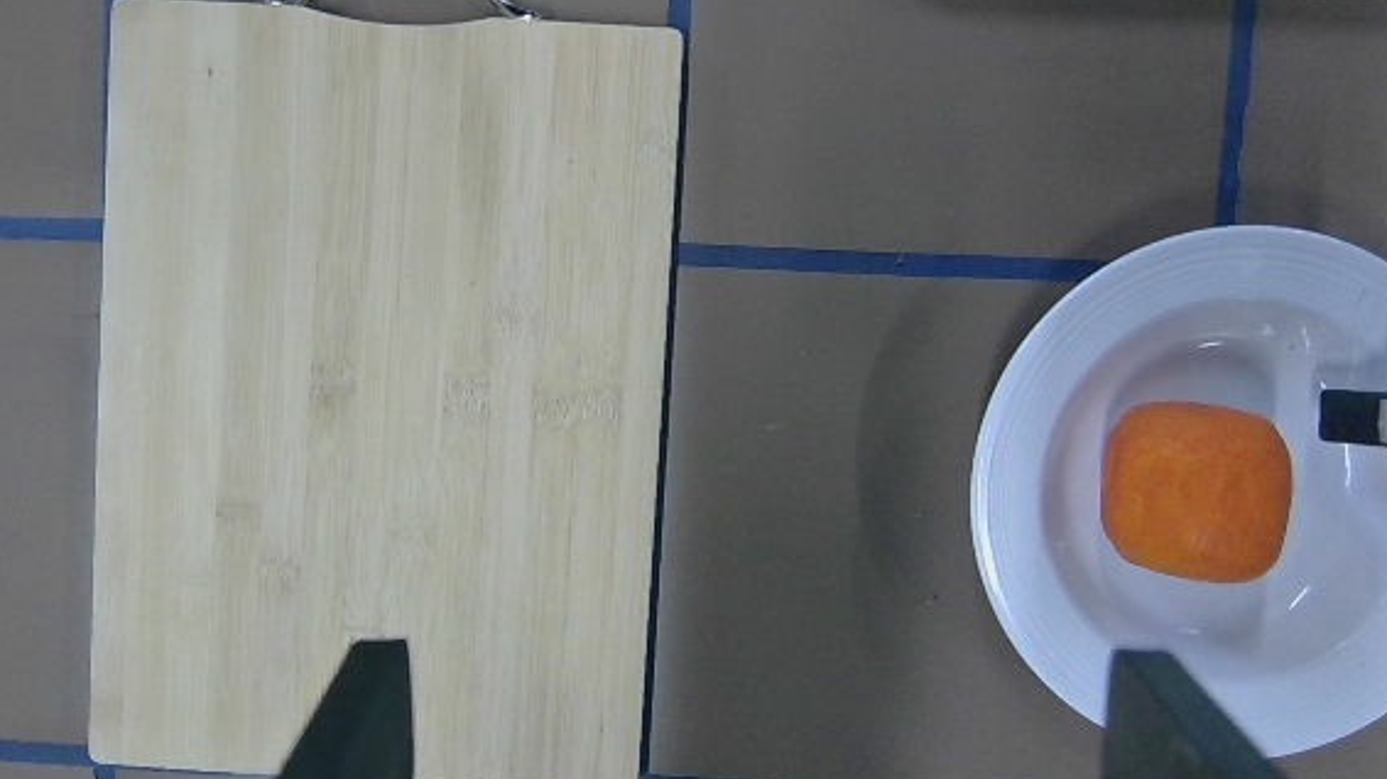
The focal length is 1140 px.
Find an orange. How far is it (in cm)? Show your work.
Pixel: (1194, 503)
Endpoints: (1185, 575), (1207, 405)
Size in the image = √((1207 − 1185)² + (575 − 405)²) = 171 px
Real size ≈ 6.7 cm
Depth = focal length × real size / size in the image = 1140 × 6.7 / 171 = 44.7 cm
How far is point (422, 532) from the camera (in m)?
0.489
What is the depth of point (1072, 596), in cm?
48.4
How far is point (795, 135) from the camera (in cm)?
48.9
